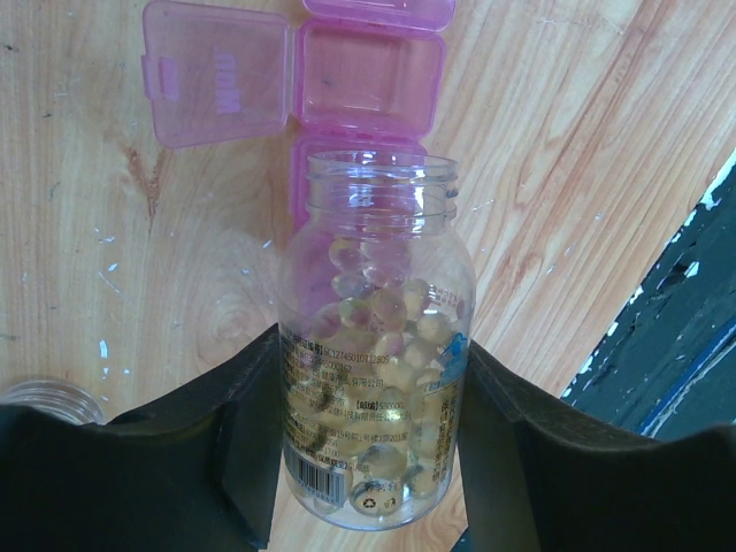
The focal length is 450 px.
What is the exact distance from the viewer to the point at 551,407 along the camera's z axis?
0.084 metres

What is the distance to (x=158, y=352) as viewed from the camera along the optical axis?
179 millimetres

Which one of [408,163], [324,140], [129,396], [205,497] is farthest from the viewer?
[129,396]

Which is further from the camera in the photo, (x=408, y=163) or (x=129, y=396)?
(x=129, y=396)

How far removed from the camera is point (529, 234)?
0.579ft

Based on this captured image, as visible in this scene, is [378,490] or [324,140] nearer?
[378,490]

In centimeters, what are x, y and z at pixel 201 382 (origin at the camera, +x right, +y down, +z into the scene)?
(-3.6, 2.1, 9.3)

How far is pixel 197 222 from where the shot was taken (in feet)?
0.507

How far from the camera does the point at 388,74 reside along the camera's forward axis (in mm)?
138

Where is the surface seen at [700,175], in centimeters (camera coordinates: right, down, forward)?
(12.8, -4.1, 17.4)

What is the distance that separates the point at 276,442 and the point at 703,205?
188 millimetres

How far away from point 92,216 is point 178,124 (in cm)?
7.5

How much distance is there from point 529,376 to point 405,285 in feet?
0.467

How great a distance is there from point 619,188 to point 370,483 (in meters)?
0.142

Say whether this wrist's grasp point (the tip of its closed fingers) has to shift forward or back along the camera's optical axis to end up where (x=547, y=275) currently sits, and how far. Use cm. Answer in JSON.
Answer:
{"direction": "forward", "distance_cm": 3.9}

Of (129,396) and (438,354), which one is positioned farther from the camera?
(129,396)

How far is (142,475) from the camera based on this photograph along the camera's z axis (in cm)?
5.3

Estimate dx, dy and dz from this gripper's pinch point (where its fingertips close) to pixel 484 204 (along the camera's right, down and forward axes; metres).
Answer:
(0.041, -0.047, 0.017)

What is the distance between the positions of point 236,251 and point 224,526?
0.330ft

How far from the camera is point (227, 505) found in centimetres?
8.0

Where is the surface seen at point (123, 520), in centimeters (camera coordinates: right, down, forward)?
(-3.0, 2.9, 5.4)

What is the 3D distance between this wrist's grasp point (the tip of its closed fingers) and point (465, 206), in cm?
5.9

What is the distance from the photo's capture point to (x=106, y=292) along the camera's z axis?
16.3 centimetres

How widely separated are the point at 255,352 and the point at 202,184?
6.7 cm

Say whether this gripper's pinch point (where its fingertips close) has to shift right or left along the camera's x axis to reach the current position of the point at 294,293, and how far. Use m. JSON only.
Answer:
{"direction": "left", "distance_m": 0.019}

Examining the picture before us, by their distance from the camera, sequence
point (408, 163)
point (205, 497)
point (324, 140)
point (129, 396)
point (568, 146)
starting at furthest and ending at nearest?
point (129, 396), point (568, 146), point (324, 140), point (408, 163), point (205, 497)

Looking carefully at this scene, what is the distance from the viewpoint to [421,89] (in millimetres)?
141
